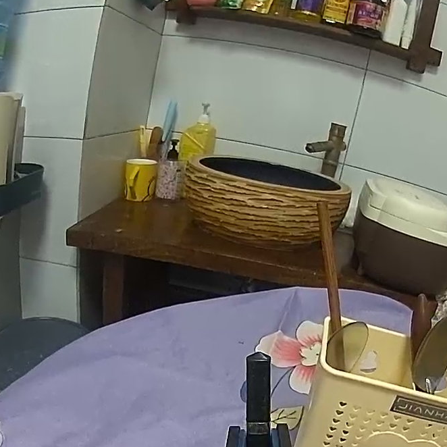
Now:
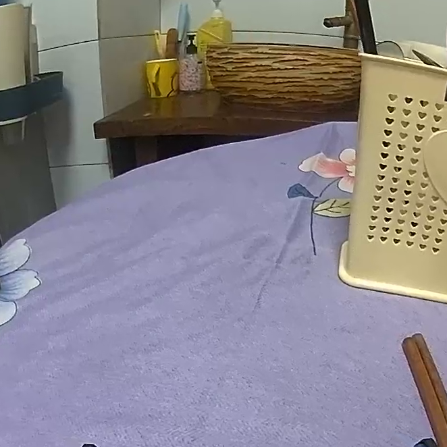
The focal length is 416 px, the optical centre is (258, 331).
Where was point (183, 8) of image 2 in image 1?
[172, 106]
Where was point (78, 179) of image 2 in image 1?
[46, 275]
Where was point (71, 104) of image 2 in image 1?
[48, 201]
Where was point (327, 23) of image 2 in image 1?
[309, 148]
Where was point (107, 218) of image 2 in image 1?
[71, 404]
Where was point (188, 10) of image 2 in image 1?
[176, 109]
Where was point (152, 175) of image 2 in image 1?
[115, 342]
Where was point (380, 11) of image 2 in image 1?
[363, 135]
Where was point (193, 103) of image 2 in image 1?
[165, 218]
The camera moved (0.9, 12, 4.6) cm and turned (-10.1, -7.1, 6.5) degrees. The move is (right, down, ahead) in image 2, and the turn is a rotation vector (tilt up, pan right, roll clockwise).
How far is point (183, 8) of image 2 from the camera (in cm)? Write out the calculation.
In image 1: (172, 106)
Lens distortion: too large to triangulate
Depth ~ 88.8 cm
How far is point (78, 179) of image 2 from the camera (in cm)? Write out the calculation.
In image 1: (46, 275)
Lens distortion: too large to triangulate
Depth ~ 87.9 cm
